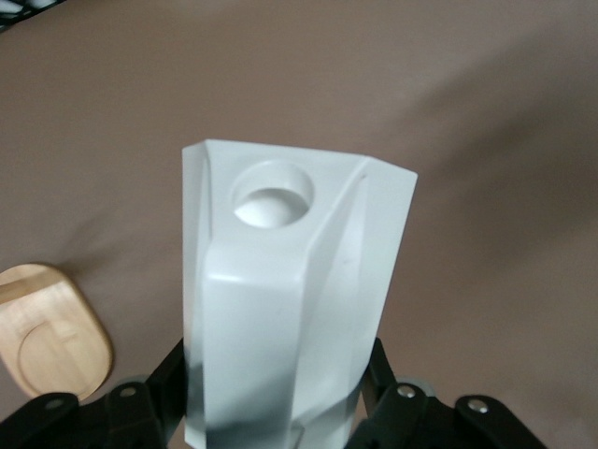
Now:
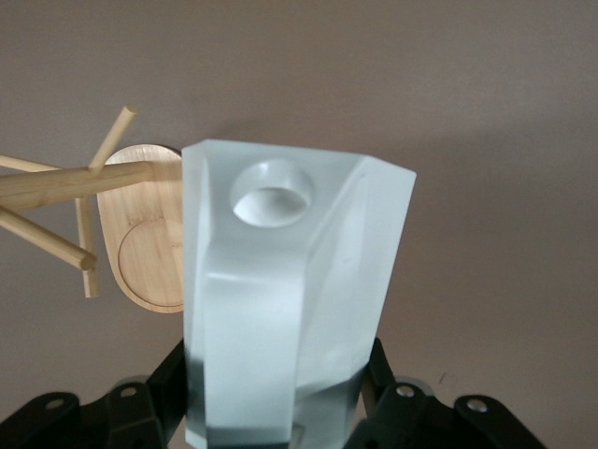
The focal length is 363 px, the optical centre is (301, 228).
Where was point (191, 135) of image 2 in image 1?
[50, 246]
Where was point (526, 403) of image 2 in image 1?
[427, 366]
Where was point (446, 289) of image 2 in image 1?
hidden
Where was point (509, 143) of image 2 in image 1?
hidden
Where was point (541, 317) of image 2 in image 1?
[400, 287]
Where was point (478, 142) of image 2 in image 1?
hidden
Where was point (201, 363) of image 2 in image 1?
moved
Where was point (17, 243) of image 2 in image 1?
out of view
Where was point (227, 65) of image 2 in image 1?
[60, 183]
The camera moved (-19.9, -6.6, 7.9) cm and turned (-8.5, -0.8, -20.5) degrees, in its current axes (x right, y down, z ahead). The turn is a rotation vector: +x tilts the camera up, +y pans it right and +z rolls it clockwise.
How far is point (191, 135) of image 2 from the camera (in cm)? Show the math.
Same point in image 1: (50, 246)
Lens distortion: small
With the camera's turn undone = (50, 246) rotated by (8.5, 0.8, 20.5) degrees = (71, 104)
Shift in x = 71 − 191 = -120 px
Pixels from centre = 71 − 301 = -230 px
Depth = (focal length × move right − pixels from centre × move ahead) ÷ shift = (363 × (-19.9) − (-230) × 7.9) ÷ (-120) = (-7223.7 − (-1817)) ÷ (-120) = -5406.7 ÷ (-120) = 45.1 cm
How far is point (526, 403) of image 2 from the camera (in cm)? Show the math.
Same point in image 1: (427, 366)
Lens distortion: small
With the camera's turn undone = (427, 366) rotated by (8.5, 0.8, 20.5) degrees = (382, 343)
Shift in x = 382 − 526 = -144 px
Pixels from centre = 382 − 301 = 81 px
Depth = (focal length × move right − pixels from centre × move ahead) ÷ shift = (363 × (-19.9) − 81 × 7.9) ÷ (-144) = (-7223.7 − 639.9) ÷ (-144) = -7863.6 ÷ (-144) = 54.6 cm
